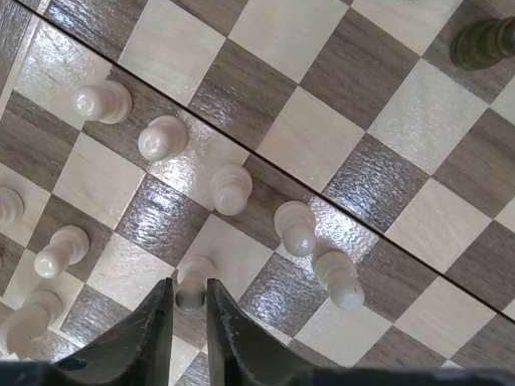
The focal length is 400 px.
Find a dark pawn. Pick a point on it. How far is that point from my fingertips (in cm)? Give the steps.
Where the fingertips would meet: pixel (190, 287), depth: about 14.9 cm
Dark pawn: pixel (487, 41), depth: about 12.0 cm
Forward = object depth - fingertip depth = 12.0 - 14.9 = -2.9 cm
Right of the fingertips: about 9.2 cm
Down from the fingertips: about -7.9 cm
Straight-line distance = sqrt(forward^2 + right^2 + down^2) = sqrt((-2.9)^2 + 9.2^2 + (-7.9)^2) = 12.5 cm
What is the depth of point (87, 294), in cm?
18.0
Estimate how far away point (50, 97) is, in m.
0.153
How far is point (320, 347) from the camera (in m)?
0.176
